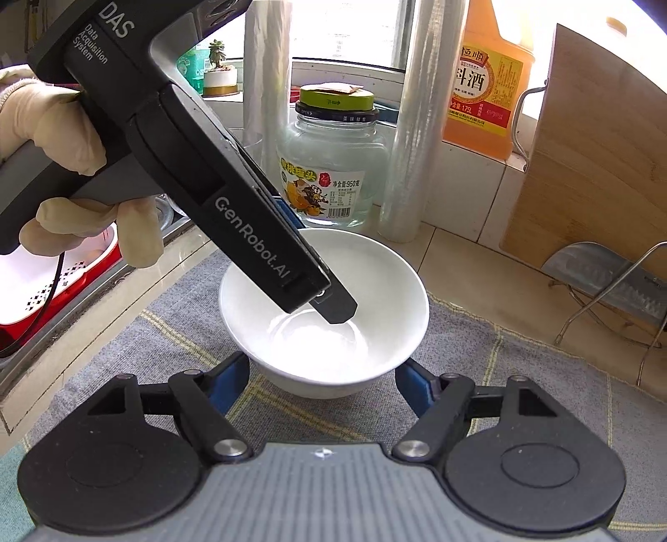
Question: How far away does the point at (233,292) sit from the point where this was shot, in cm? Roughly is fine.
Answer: Around 14 cm

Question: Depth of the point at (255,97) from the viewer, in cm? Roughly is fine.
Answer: Around 29 cm

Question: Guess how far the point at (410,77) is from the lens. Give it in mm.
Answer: Around 224 mm

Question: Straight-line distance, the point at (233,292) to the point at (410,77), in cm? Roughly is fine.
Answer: Around 24 cm

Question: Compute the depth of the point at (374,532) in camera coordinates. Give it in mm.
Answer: Around 35 mm

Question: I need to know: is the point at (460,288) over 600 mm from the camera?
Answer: Nope

